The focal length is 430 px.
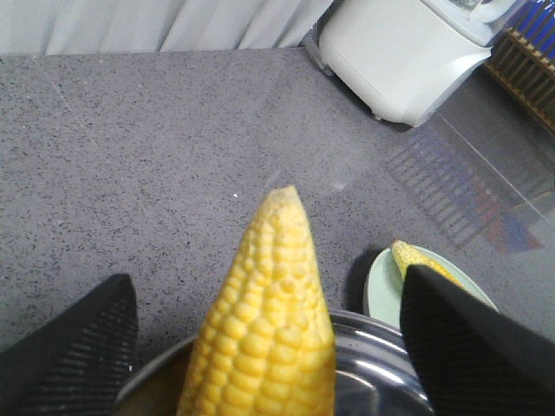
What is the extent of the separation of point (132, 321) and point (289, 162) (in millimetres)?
359

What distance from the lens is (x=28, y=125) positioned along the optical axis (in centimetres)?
31.3

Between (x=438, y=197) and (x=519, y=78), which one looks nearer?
(x=438, y=197)

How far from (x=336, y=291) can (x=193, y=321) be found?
14.0 cm

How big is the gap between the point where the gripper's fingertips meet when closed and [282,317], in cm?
1.4

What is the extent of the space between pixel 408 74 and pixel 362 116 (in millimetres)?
86

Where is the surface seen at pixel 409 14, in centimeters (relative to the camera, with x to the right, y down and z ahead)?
(17.7, -22.2, 55.1)

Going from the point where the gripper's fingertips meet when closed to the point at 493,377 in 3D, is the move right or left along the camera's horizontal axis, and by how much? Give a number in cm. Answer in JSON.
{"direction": "right", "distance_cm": 4.0}

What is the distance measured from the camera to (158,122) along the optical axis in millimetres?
390

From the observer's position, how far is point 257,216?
115 mm

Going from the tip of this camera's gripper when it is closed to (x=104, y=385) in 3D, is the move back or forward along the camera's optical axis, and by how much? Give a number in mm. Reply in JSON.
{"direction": "back", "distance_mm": 22}

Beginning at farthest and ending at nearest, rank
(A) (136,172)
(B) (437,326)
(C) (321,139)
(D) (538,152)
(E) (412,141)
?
(D) (538,152) → (E) (412,141) → (C) (321,139) → (A) (136,172) → (B) (437,326)

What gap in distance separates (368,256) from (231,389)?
349 mm

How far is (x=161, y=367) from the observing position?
0.126 m

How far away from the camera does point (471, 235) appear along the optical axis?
585mm

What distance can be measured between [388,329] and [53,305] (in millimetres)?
185

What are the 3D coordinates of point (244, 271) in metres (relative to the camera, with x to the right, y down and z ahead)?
(-0.007, 0.022, 0.111)

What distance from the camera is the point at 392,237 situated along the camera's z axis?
479mm

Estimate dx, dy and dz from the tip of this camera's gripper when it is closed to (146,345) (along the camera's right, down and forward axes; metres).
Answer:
(-0.075, 0.065, 0.140)

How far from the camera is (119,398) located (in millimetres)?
115

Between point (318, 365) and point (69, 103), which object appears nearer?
point (318, 365)

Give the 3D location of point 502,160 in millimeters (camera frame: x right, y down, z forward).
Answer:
(454, -54, 848)

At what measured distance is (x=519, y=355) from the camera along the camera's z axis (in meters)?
0.075

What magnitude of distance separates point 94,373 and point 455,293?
8.2 centimetres

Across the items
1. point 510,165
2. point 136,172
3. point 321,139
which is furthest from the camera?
point 510,165

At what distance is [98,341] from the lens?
95mm

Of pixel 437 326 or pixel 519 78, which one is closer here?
pixel 437 326
